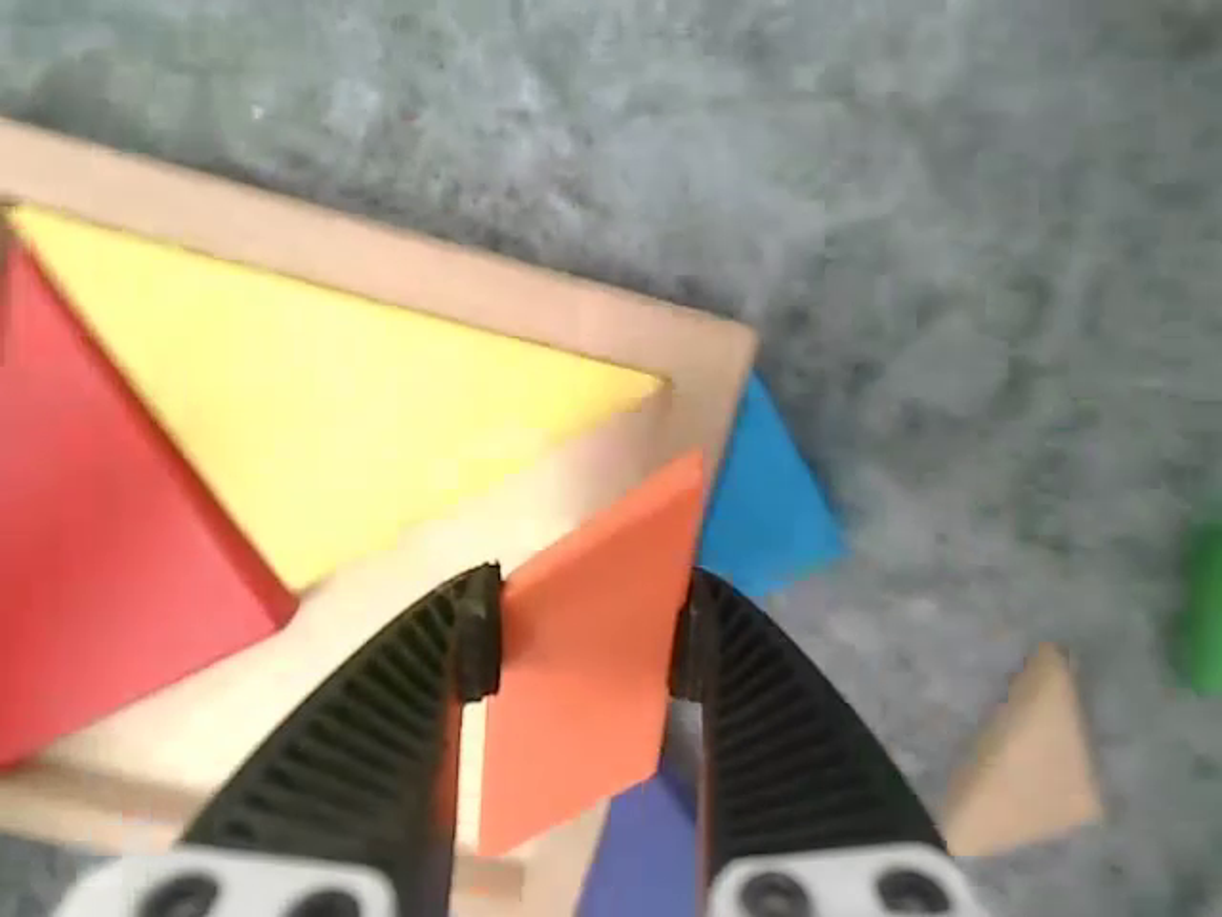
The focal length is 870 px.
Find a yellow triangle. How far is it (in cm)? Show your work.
Location: (337, 415)
Opposite edges: (264, 556), (337, 290)
Size in the image = sqrt((337 - 264)**2 + (556 - 290)**2) = 276 px
Physical size ~ 4.5 cm
Distance from the camera = focal length * physical size / size in the image = 870 * 4.5 / 276 = 14.2 cm
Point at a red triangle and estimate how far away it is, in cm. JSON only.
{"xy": [134, 583], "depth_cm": 14.1}
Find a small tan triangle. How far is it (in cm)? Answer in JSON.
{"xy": [1024, 791], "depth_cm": 15.4}
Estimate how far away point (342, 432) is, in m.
0.13
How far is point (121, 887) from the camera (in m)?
0.07
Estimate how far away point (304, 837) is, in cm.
7.7
